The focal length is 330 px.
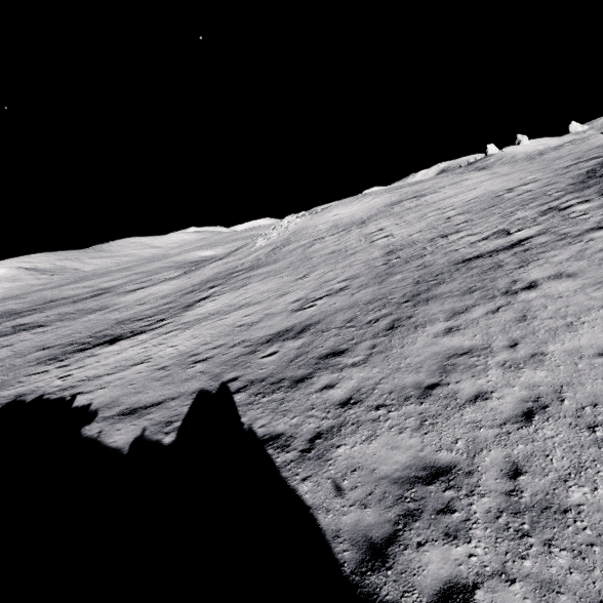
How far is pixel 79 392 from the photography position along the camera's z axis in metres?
15.6

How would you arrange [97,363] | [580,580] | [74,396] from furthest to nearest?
[97,363], [74,396], [580,580]

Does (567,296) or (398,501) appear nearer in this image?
(398,501)

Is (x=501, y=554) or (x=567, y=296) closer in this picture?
(x=501, y=554)

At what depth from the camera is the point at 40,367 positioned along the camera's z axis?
70.8 ft

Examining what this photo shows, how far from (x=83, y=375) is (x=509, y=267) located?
2112cm

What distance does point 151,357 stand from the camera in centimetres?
1773

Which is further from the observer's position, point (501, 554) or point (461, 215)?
point (461, 215)

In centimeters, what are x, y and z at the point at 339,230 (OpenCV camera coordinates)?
(418, -765, 3485)

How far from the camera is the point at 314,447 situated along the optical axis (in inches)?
305

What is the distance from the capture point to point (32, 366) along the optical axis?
73.1 feet

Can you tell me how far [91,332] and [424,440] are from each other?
29.3 m

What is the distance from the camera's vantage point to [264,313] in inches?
739

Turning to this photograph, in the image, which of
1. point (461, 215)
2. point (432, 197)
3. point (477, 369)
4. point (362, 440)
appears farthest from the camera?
point (432, 197)

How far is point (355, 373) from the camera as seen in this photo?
10065mm

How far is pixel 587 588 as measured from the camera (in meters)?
3.97

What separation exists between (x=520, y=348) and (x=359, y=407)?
4520 mm

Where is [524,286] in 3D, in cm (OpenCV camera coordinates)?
(781, -52, 1121)

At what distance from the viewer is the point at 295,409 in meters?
9.31

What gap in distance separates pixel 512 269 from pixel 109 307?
134 feet

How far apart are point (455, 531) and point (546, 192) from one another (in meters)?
23.1

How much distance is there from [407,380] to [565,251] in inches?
361

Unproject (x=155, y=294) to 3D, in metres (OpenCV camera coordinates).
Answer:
(-16.76, -0.80, 38.38)
